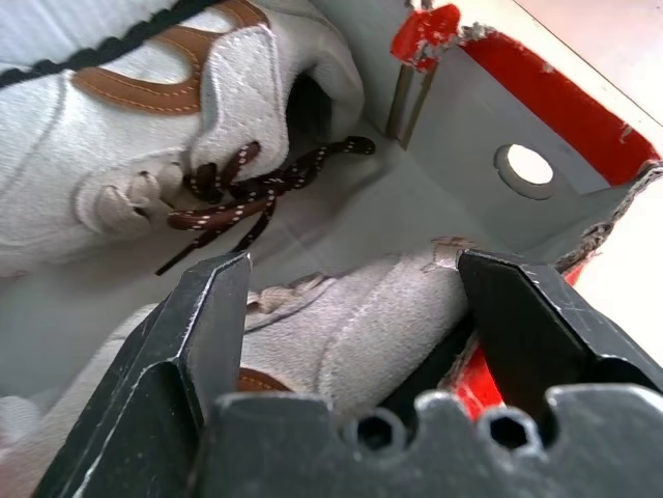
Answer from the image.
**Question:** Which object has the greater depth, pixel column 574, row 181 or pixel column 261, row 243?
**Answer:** pixel column 261, row 243

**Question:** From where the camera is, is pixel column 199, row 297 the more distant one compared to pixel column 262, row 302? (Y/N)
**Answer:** N

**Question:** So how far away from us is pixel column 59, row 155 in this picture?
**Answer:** about 107 mm

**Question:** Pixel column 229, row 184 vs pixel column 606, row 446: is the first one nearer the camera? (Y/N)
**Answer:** N

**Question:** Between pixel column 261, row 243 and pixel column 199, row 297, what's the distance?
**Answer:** about 91 mm

